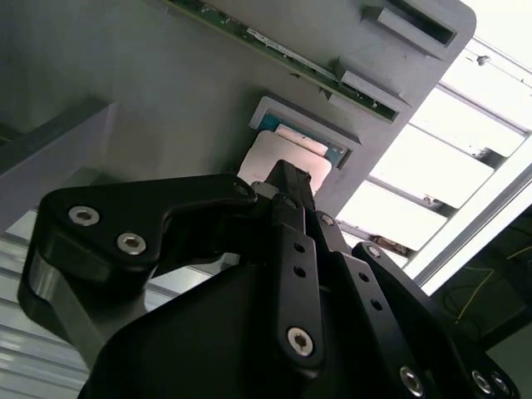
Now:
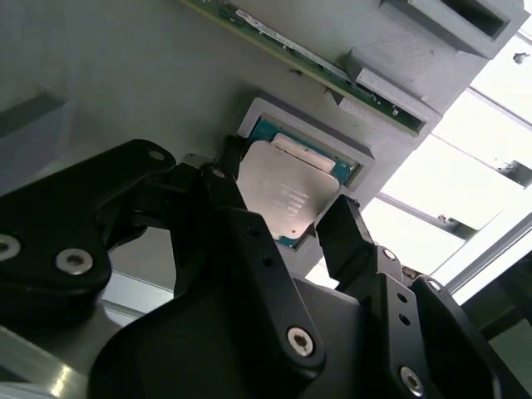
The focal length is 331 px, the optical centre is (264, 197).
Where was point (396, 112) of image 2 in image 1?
[375, 105]
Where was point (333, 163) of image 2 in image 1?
[326, 148]
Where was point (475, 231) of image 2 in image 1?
[456, 210]
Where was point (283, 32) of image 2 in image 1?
[284, 44]
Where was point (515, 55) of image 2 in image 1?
[478, 57]
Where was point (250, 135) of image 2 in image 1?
[259, 126]
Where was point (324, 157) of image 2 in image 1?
[318, 143]
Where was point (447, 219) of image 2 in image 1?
[432, 200]
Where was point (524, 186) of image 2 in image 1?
[495, 169]
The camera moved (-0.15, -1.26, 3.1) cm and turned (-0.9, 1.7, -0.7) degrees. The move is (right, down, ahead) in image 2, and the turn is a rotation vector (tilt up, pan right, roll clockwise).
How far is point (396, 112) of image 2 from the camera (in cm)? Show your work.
Match in image 1: (375, 105)
Lens distortion: small
With the camera's turn undone = (375, 105) rotated by (0.9, -1.7, 0.7) degrees = (366, 102)
Shift in x = 366 − 396 = -30 px
Pixels from centre = 366 − 264 = 102 px
Depth = (focal length × move right − pixels from centre × move ahead) ÷ shift = (331 × (-0.15) − 102 × 3.1) ÷ (-30) = (-49.65 − 316.2) ÷ (-30) = -365.85 ÷ (-30) = 12.2 cm
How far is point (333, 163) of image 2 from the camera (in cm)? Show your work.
Match in image 1: (326, 148)
Lens distortion: small
With the camera's turn undone = (326, 148) rotated by (0.9, -1.7, 0.7) degrees = (317, 144)
Shift in y = 144 − 163 = -19 px
Pixels from centre = 144 − 197 = -53 px
Depth = (focal length × move down − pixels from centre × move ahead) ÷ shift = (331 × (-1.26) − (-53) × 3.1) ÷ (-19) = (-417.06 − (-164.3)) ÷ (-19) = -252.76 ÷ (-19) = 13.3 cm
